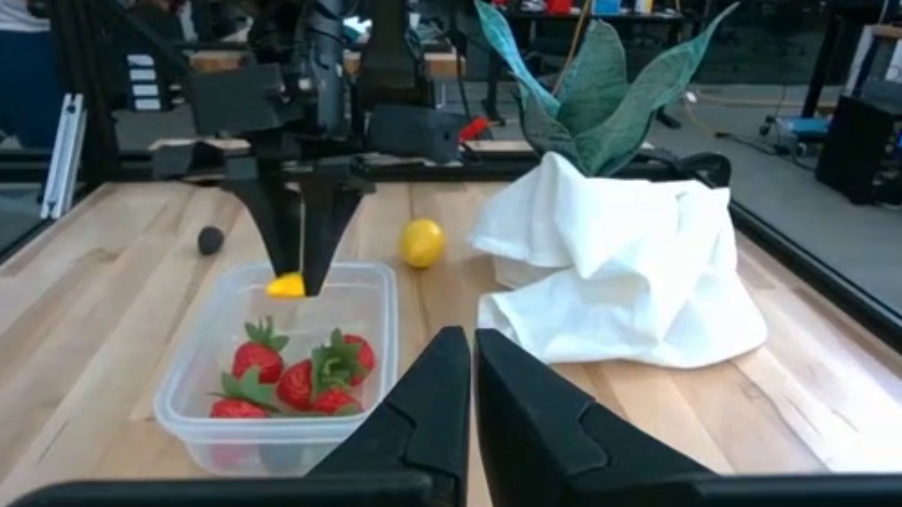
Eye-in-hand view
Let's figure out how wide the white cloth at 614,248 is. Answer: 17.6 centimetres, roughly.
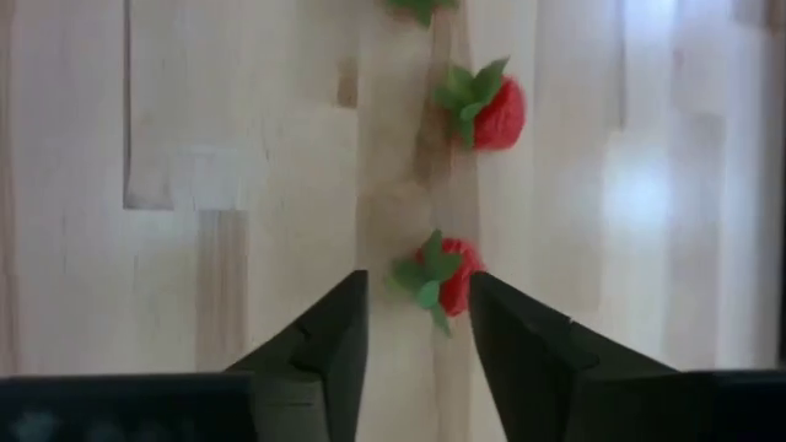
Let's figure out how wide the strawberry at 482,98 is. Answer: 3.0 centimetres, roughly.
